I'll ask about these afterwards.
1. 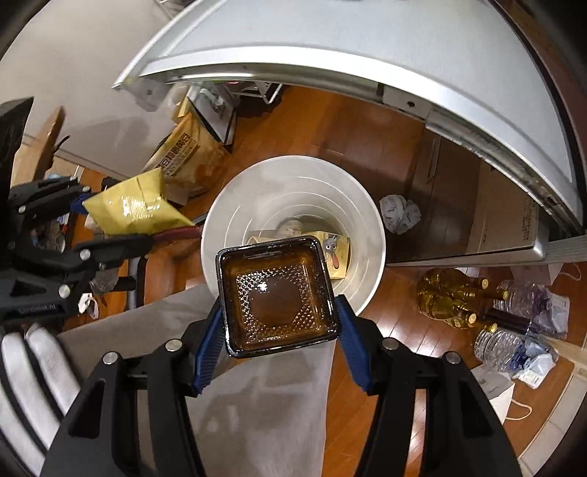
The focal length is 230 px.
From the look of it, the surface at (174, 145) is 24.5 inches from the camera.
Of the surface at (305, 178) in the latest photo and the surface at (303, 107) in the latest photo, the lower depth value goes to the surface at (305, 178) in the latest photo.
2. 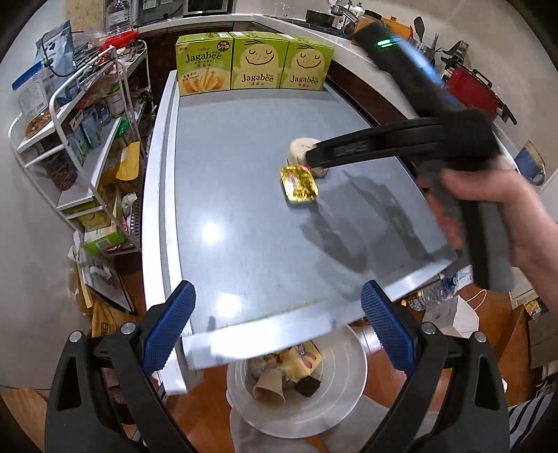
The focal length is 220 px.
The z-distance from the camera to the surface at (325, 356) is 18.5 inches.
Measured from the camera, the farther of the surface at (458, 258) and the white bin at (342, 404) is the white bin at (342, 404).
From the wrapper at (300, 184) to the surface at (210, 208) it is 3.9 inches.
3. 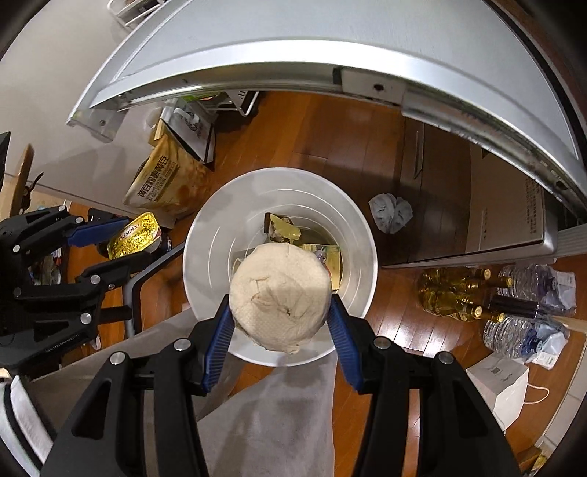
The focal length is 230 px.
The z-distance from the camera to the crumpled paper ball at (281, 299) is 4.0 inches.
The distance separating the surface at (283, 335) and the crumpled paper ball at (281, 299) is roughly 0.7 inches.
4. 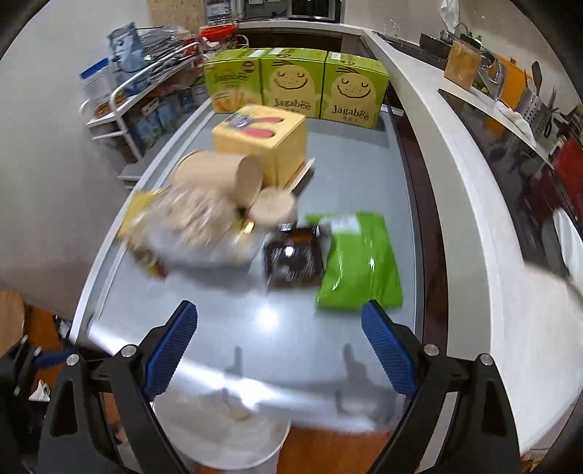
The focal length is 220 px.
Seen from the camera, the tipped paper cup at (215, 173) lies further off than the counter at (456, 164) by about 2.8 inches.
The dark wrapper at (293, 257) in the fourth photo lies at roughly 8.3 inches from the camera.
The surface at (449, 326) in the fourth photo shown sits 4.5 inches from the camera.
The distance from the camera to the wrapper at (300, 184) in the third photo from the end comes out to 9.0 inches.
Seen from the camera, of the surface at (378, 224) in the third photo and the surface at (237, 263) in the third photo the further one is the surface at (378, 224) in the third photo.
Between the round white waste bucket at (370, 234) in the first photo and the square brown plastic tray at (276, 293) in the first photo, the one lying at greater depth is the round white waste bucket.
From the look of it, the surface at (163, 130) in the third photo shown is 23.2 inches from the camera.
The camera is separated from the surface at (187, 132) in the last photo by 13.0 inches.
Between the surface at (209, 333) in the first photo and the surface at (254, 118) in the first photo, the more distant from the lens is the surface at (254, 118) in the first photo.
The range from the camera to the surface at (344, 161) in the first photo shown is 31.6 inches.
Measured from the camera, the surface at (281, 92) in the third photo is 34.5 inches away.
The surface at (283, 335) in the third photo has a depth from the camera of 3.8 inches.
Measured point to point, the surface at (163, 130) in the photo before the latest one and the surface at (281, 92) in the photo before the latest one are 23.2 inches apart.
